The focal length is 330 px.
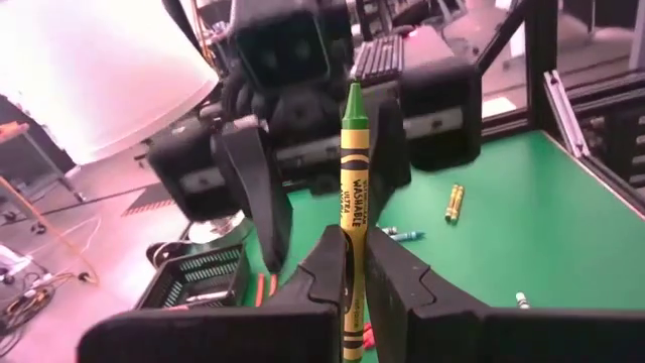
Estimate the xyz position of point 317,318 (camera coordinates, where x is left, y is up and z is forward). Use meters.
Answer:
(0.001, -0.014, 0.035)

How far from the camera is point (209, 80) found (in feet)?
1.65

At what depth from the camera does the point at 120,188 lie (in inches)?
148.92

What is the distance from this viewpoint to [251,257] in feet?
1.88

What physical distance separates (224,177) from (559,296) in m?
0.37

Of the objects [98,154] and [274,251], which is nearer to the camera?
[274,251]

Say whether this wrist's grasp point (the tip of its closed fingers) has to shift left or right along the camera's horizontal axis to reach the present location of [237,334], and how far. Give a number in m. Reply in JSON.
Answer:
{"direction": "left", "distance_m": 0.020}

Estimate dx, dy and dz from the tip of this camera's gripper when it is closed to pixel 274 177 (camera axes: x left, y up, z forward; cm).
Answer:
(3.6, 2.2, 5.9)

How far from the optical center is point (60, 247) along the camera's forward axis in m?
3.02

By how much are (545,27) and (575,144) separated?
0.19m

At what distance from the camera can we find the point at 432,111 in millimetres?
177

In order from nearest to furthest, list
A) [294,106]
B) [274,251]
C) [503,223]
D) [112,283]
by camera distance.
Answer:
1. [274,251]
2. [294,106]
3. [503,223]
4. [112,283]

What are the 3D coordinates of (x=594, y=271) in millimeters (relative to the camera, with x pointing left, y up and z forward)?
(-294, -95, 353)

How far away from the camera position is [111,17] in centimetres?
40.1

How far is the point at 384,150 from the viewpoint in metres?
0.17

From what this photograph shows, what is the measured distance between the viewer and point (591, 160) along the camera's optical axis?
487 mm

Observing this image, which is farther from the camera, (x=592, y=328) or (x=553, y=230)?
(x=553, y=230)

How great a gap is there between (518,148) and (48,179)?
4.96 meters

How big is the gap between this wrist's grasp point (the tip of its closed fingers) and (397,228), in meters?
0.42

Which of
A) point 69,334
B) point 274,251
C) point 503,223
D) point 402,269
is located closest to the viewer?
point 402,269

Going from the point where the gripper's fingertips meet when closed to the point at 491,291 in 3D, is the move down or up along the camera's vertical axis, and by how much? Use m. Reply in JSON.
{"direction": "down", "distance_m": 0.104}

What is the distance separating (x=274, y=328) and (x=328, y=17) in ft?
0.54

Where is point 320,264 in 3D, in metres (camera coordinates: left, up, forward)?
(0.001, -0.019, 0.076)

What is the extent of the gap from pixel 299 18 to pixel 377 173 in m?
0.09

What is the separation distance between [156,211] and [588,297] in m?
3.24

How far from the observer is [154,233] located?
8.769ft

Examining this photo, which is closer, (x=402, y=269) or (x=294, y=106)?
(x=402, y=269)
